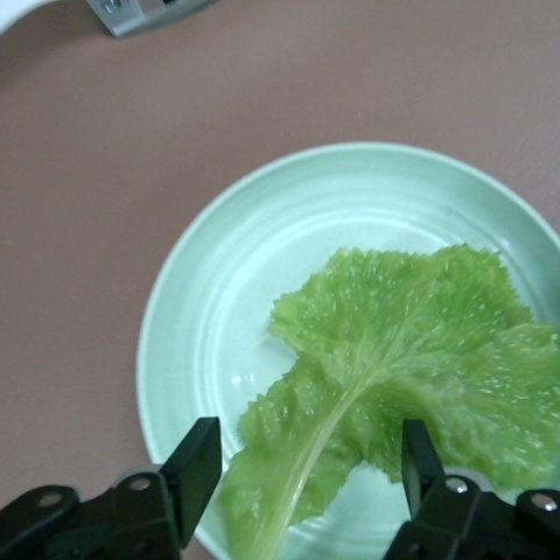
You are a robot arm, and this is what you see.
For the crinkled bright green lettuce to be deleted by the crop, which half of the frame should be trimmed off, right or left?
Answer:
right
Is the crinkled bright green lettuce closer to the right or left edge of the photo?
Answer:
right
